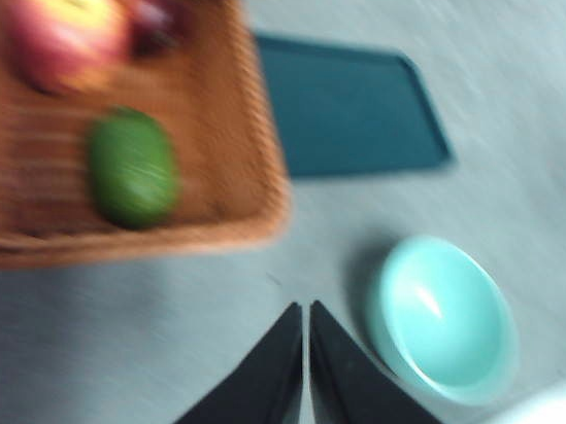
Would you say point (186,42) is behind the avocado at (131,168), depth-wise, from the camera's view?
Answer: Yes
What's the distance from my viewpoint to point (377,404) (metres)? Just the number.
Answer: 0.076
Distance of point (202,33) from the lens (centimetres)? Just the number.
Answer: 39.1
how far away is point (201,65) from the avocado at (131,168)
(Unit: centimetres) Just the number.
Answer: 14.3
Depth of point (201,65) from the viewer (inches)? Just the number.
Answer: 15.2
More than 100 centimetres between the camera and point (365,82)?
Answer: No
